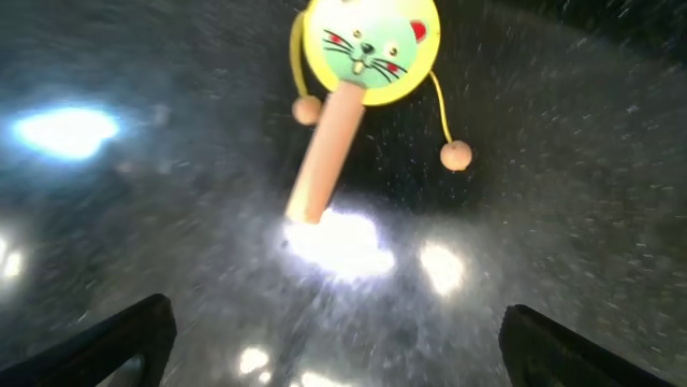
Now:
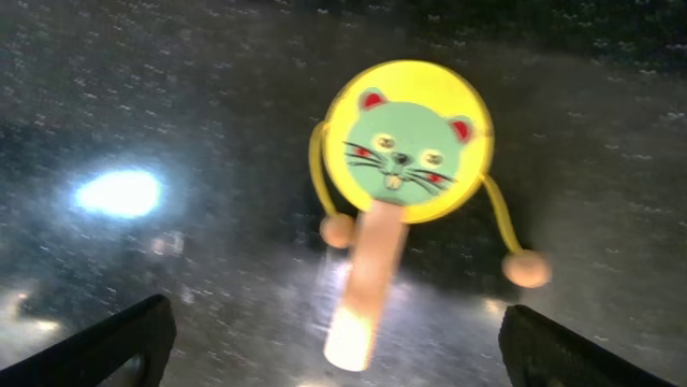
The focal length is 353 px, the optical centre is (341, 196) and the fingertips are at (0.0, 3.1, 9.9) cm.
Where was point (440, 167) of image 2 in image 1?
[398, 59]
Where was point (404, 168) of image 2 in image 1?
[369, 56]
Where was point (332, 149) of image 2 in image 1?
[310, 35]
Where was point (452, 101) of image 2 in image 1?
[414, 4]
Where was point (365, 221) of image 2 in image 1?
[331, 100]
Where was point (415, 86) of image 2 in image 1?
out of view
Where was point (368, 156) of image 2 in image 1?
[341, 43]
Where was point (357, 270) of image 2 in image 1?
[320, 139]
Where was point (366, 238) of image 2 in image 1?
[331, 113]
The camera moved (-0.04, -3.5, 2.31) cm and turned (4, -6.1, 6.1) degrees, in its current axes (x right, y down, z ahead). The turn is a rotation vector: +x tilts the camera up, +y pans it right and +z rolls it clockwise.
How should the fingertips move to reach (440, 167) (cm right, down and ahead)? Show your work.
In image 1: (398, 59)
Lens distortion: small
Without the rotation = (398, 59) rotated by (-4, 6.1, -6.1) degrees = (422, 77)
Disparity in y = 77 - 167 = -90 px
Pixels from centre = 77 - 196 = -119 px
Depth = (focal length * move down - pixels from centre * move ahead) / disparity = (353 * (-3.5) - (-119) * 2.31) / (-90) = (-1235.5 - (-274.89)) / (-90) = -960.61 / (-90) = 10.7 cm
Right of the camera = (x - centre x) * depth / focal length = (440 - 341) * 10.7 / 353 = 3.0 cm
Down from the camera = (y - centre y) * depth / focal length = (167 - 196) * 10.7 / 353 = -0.9 cm
From the fingertips = (right, down, depth) - fingertips = (3.0, -0.9, 10.7) - (0.0, 3.1, 9.9) = (3.0, -4.0, 0.8) cm
Would closing now pinch that exact spot? no
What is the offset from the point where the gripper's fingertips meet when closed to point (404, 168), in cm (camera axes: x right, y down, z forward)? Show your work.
In image 1: (369, 56)
Lens distortion: small
Without the rotation = (369, 56) rotated by (-4, 6.1, -6.1) degrees = (392, 78)
Disparity in y = 78 - 168 = -90 px
Pixels from centre = 78 - 196 = -118 px
Depth = (focal length * move down - pixels from centre * move ahead) / disparity = (353 * (-3.5) - (-118) * 2.31) / (-90) = (-1235.5 - (-272.58)) / (-90) = -962.92 / (-90) = 10.7 cm
Right of the camera = (x - centre x) * depth / focal length = (404 - 341) * 10.7 / 353 = 1.9 cm
Down from the camera = (y - centre y) * depth / focal length = (168 - 196) * 10.7 / 353 = -0.8 cm
From the fingertips = (right, down, depth) - fingertips = (1.9, -0.8, 10.7) - (0.0, 3.1, 9.9) = (1.9, -3.9, 0.8) cm
Would closing now pinch that exact spot? no
